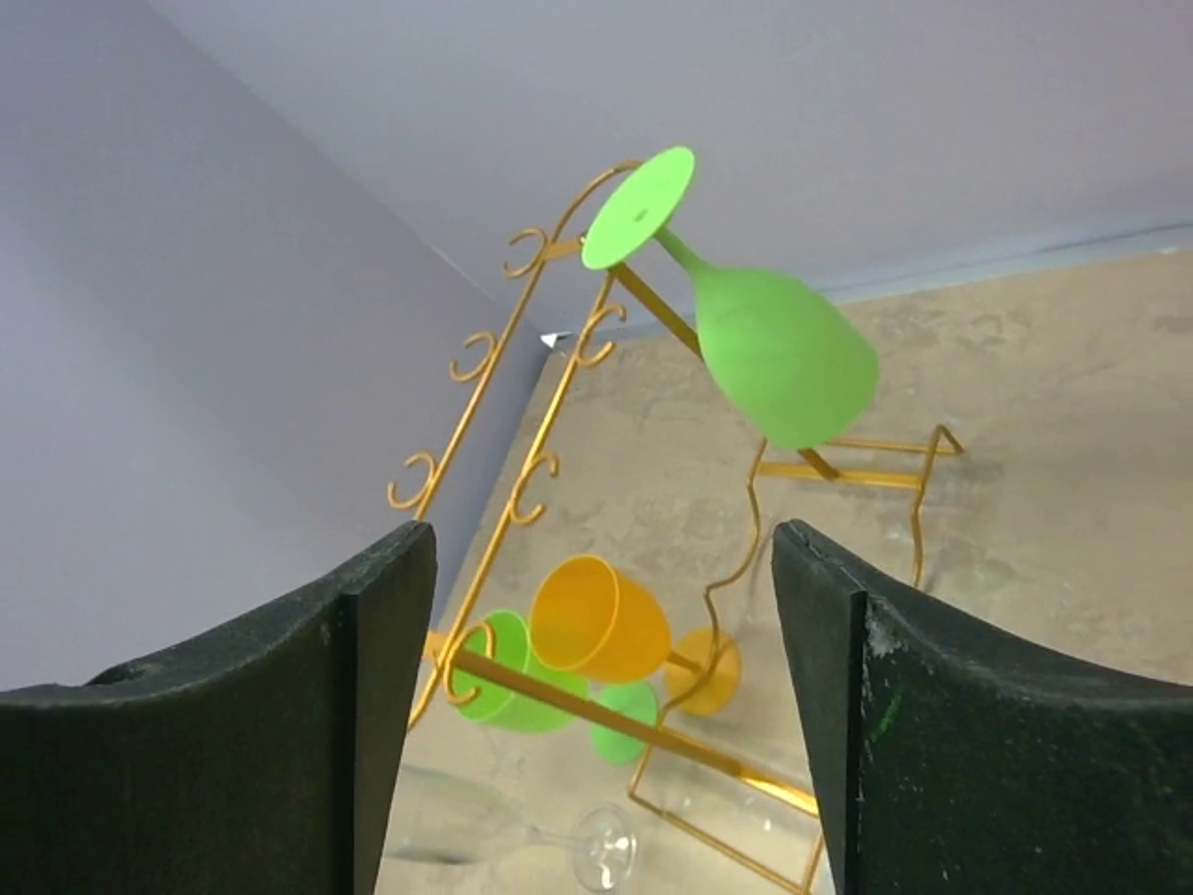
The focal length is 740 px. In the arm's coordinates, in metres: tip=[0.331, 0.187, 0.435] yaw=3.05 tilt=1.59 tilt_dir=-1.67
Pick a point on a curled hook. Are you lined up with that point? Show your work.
Curled hook: at (528, 470)
Going straight down, the gripper lands at: (1080, 865)
Offset right in the picture ≈ -0.109 m
Offset up in the picture ≈ 0.122 m
Picture right, in the arm's axes = (cos(yaw), sin(yaw)) = (cos(3.05), sin(3.05)) = (-0.996, 0.091)
Picture up, in the arm's axes = (-sin(yaw), cos(yaw)) = (-0.091, -0.996)
Move = offset right × picture right + offset up × picture up = -0.109 × (-0.996, 0.091) + 0.122 × (-0.091, -0.996) = (0.097, -0.131) m
New position = tip + move = (0.331, 0.187) + (0.097, -0.131) = (0.428, 0.056) m
Distance to move = √(0.097² + (-0.131)²) = 0.163 m
Lined up (within 0.02 m)? 0.163 ≥ 0.02, so no
